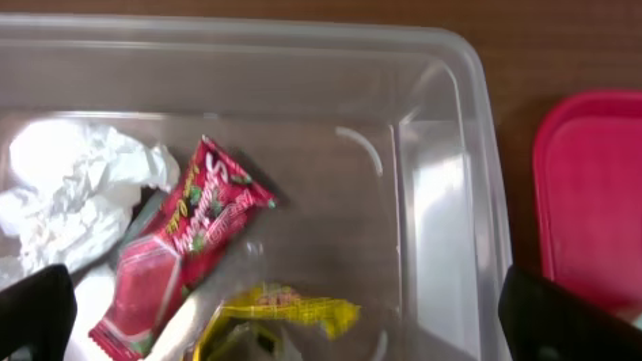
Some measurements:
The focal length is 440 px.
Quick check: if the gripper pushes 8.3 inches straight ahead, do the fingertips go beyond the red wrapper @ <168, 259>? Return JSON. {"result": true}
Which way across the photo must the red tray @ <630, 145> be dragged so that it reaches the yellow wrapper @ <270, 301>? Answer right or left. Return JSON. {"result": "left"}
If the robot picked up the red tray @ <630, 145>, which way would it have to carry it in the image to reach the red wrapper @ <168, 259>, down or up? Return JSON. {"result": "down"}
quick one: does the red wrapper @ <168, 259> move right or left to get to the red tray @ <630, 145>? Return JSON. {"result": "right"}
